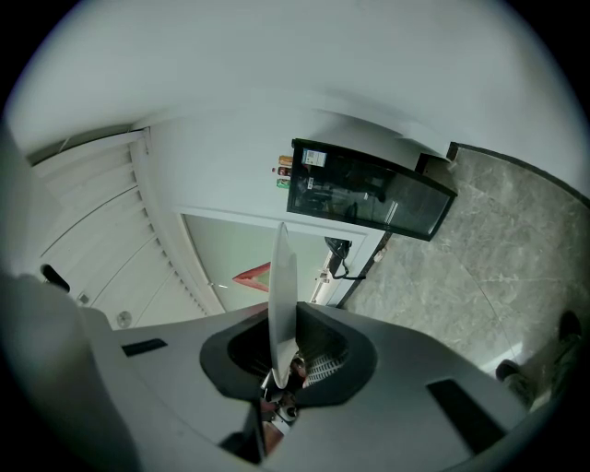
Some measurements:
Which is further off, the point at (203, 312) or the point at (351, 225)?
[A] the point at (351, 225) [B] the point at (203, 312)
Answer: B
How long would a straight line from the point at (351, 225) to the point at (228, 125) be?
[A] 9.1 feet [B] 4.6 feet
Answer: B
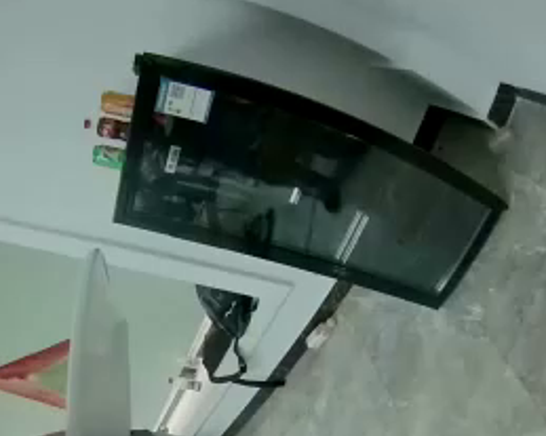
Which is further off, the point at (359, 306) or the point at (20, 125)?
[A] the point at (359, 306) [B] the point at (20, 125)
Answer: A
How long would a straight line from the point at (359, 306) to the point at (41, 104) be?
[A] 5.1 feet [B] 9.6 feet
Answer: A
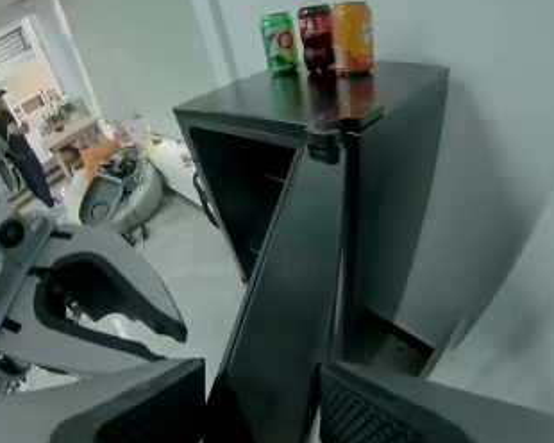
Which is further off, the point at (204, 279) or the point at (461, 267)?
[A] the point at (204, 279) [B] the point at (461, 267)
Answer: A
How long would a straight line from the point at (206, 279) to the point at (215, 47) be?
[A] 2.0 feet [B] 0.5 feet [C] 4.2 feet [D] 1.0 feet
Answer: C
